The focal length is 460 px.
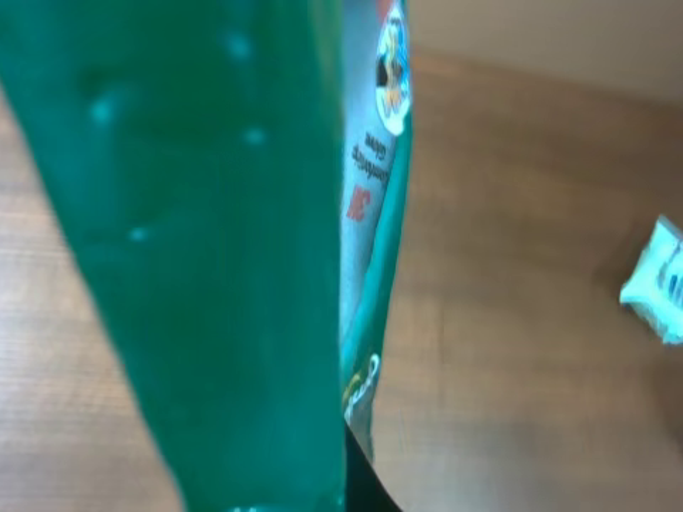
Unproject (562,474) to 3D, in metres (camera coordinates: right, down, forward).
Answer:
(0.185, 0.183, 0.401)

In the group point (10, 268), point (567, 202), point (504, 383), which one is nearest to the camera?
point (10, 268)

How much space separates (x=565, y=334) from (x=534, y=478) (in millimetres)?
137

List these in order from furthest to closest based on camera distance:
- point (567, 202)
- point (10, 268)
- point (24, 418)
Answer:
point (567, 202) → point (10, 268) → point (24, 418)

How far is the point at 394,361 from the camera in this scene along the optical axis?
0.39 m

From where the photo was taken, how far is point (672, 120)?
636 millimetres

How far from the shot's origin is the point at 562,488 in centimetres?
39.7

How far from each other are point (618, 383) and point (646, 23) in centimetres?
36.2

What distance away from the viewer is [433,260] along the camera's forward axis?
43.6 cm

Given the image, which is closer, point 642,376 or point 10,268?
point 10,268

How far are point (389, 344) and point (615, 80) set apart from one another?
43.7 cm

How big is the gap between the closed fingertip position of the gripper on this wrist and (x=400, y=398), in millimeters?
300

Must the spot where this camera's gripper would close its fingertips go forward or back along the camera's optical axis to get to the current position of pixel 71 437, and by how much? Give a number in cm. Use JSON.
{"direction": "forward", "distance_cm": 19.6}

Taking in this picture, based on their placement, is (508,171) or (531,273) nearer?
(531,273)

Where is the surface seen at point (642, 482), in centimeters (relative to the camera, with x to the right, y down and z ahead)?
(26.2, 19.9, 42.4)

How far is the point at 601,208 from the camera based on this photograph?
537 millimetres

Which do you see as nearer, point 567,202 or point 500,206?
point 500,206

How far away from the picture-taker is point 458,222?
463 millimetres

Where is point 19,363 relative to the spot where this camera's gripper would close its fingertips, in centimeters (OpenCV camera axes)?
(-21.0, 3.9, 19.9)

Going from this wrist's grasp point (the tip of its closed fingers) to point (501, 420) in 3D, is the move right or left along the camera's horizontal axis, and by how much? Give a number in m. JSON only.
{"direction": "right", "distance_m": 0.143}

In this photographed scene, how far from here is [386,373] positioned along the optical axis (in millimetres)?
382

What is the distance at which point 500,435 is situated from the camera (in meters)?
0.40

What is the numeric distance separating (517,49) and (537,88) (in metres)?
0.08

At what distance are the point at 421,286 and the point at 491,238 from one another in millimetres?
100

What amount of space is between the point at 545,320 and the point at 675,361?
0.497ft

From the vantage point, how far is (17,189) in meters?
0.33

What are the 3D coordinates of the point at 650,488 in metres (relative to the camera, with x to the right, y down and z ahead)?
(0.270, 0.204, 0.425)
